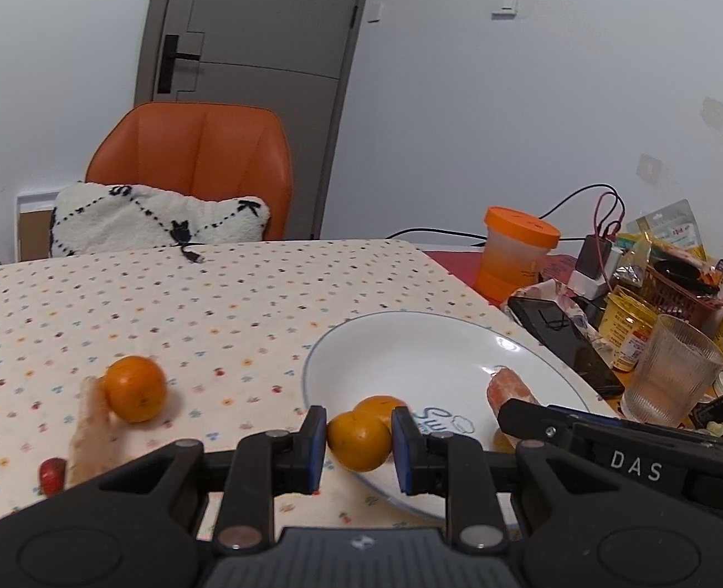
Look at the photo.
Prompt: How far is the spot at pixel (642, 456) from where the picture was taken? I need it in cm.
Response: Roughly 10.5 cm

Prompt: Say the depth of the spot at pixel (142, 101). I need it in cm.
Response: Roughly 129.6 cm

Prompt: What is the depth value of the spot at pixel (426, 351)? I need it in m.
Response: Roughly 0.334 m

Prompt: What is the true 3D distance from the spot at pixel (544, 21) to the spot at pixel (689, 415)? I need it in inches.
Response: Roughly 39.2 in

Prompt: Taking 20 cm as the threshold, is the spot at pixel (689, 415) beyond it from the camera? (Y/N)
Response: Y

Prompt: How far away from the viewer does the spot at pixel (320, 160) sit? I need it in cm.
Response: Roughly 181.0 cm

